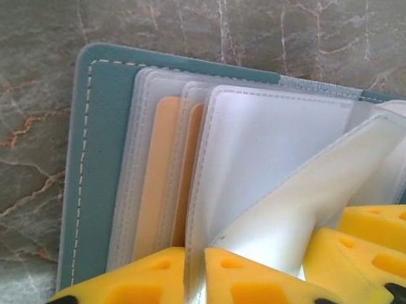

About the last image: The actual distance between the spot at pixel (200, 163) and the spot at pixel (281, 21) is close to 5.0cm.
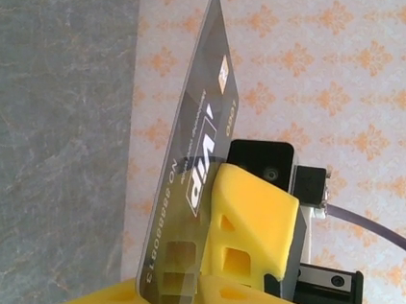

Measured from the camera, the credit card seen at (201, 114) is 10.3cm away.
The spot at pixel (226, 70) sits 12.3cm from the camera.
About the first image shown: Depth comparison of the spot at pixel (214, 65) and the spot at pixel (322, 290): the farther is the spot at pixel (214, 65).
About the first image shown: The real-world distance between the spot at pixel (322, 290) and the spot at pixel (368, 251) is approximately 4.5cm.
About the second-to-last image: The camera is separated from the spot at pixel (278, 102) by 9.4cm.
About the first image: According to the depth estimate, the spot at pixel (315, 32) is 10.5cm from the camera.
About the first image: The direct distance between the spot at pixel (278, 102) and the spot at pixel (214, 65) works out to 2.1cm.
